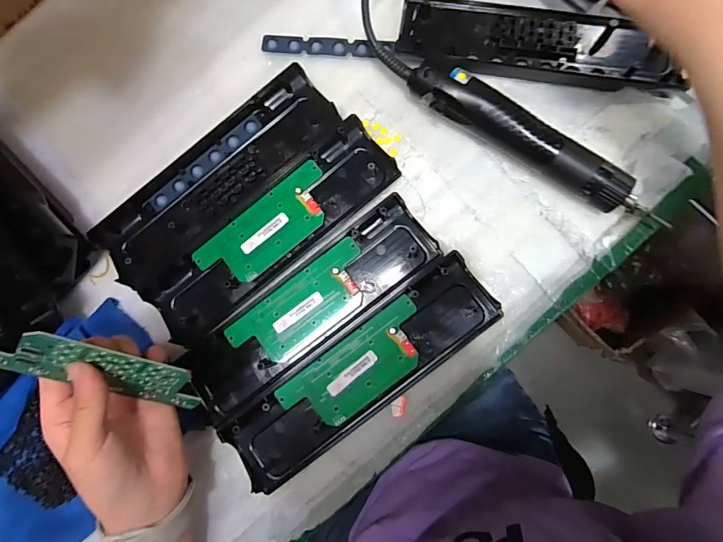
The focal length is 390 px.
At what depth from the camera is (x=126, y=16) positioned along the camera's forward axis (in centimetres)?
41.4

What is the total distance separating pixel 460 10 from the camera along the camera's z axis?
359 mm

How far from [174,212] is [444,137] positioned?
0.261 metres

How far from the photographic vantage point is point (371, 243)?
34.3 cm

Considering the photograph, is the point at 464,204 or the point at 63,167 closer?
the point at 464,204

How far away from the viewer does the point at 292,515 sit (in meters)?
0.330

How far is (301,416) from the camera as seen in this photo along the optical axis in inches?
12.88

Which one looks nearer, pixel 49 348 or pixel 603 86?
pixel 49 348

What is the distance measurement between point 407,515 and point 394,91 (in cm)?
42.7

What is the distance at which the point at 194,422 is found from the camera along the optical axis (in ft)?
1.123

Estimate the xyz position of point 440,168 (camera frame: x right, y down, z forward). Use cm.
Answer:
(7.1, -9.2, 35.2)

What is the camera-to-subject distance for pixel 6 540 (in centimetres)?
33.3

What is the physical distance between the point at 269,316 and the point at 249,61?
247 millimetres

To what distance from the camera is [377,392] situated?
0.324 m

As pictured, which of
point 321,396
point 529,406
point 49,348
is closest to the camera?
point 49,348

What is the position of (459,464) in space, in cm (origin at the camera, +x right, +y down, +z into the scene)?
(10.8, 21.4, 43.5)

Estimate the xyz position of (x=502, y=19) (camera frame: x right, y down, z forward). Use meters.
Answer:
(0.127, -0.226, 0.354)

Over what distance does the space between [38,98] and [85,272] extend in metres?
0.203

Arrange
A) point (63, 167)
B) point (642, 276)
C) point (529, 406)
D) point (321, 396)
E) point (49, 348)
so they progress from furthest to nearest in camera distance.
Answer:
point (642, 276) → point (529, 406) → point (63, 167) → point (321, 396) → point (49, 348)

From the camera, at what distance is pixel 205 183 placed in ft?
1.208

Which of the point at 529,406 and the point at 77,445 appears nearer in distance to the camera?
the point at 77,445

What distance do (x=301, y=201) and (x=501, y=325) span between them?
0.203 metres

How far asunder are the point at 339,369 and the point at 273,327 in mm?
68
